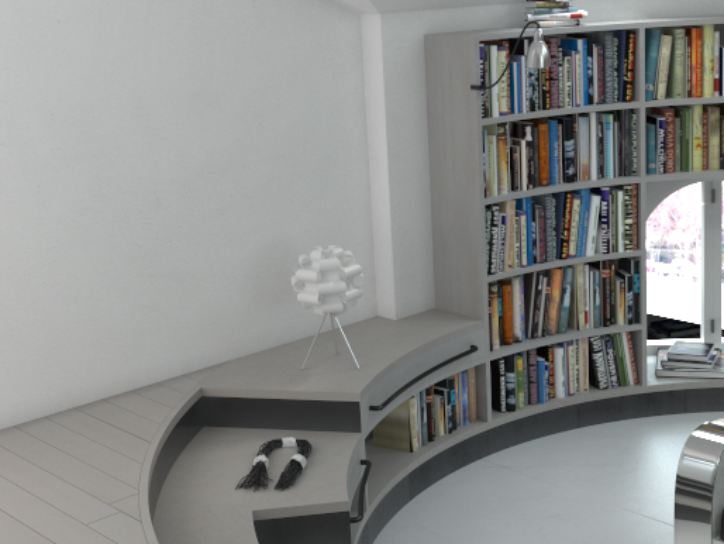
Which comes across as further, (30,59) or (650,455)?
(650,455)

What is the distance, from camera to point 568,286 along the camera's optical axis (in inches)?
248

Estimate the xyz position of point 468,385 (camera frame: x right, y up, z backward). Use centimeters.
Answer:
(52, -55, -611)

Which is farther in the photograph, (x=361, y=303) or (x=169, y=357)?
(x=361, y=303)

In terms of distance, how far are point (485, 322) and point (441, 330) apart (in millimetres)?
257

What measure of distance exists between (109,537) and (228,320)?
69.5 inches

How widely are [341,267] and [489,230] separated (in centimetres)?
96

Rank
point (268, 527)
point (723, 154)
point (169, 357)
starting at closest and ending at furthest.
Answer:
point (268, 527) → point (169, 357) → point (723, 154)

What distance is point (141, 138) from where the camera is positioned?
516 cm

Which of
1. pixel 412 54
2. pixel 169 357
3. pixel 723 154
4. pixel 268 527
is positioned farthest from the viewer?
pixel 723 154

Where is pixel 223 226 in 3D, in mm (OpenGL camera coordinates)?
(-608, 202, -5498)

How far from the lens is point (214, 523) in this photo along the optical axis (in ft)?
14.5

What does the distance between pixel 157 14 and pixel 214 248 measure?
3.41 feet

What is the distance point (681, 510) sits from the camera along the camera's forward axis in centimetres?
456

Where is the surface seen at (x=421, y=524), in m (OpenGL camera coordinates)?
(0.26, -1.10, -5.48)

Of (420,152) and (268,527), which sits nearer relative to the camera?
(268,527)

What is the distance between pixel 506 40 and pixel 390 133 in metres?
0.75

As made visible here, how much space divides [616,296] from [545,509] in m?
1.38

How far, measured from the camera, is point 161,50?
5155mm

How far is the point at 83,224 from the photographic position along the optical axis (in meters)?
5.04

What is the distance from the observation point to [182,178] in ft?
17.4

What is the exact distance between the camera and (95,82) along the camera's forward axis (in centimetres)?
498

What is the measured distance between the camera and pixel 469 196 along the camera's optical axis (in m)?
5.92
